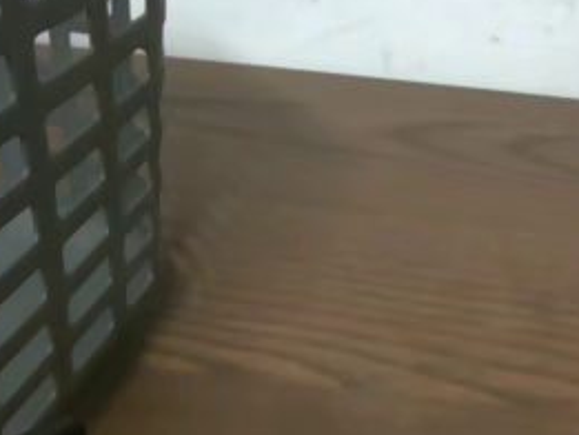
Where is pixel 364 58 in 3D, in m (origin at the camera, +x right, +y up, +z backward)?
(0.065, 0.134, -0.606)

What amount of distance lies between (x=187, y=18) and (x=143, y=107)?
38.3 cm

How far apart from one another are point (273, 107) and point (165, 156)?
10.3 centimetres

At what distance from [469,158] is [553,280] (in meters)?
0.139

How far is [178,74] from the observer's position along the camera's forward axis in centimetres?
60.7

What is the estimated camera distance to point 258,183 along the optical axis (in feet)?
1.517

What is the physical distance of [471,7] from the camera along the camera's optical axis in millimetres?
562

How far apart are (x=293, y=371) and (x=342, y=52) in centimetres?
35.1

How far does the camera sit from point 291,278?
383mm

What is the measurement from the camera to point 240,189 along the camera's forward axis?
1.500 ft

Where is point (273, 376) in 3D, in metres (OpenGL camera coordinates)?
(-0.005, -0.070, -0.327)

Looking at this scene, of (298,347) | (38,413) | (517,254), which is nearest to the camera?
(38,413)

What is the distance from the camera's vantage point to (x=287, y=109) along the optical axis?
0.553m

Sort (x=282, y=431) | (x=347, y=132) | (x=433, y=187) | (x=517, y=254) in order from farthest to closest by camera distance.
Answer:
(x=347, y=132), (x=433, y=187), (x=517, y=254), (x=282, y=431)

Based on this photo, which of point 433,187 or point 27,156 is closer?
point 27,156

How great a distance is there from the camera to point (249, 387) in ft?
1.059

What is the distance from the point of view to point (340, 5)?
23.10 inches

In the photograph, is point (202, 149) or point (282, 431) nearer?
point (282, 431)

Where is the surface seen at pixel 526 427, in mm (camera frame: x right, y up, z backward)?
(101, -90, -297)

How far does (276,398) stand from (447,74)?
1.215 ft

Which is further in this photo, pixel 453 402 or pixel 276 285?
pixel 276 285

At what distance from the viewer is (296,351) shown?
1.114 feet

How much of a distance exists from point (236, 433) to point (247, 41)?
1.305ft
